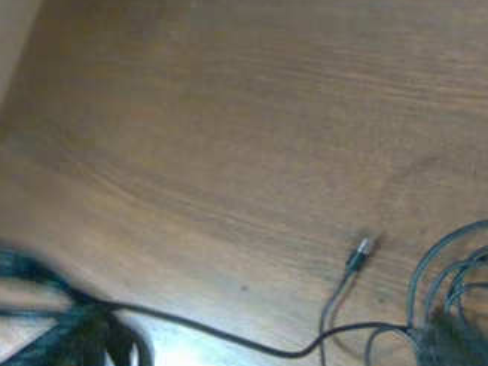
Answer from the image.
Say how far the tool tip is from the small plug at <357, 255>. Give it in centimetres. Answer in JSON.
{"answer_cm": 33.1}

